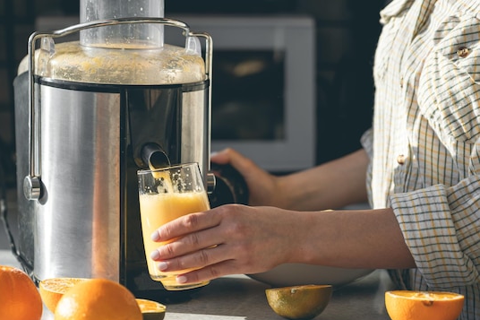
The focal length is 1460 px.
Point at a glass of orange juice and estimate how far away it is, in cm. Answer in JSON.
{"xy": [168, 207], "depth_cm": 147.5}
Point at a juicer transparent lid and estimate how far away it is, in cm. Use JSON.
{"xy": [118, 57], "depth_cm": 152.4}
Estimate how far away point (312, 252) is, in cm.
154.8
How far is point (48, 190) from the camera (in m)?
1.571
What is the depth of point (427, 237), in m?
1.541
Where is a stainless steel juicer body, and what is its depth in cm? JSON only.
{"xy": [98, 164], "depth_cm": 153.6}
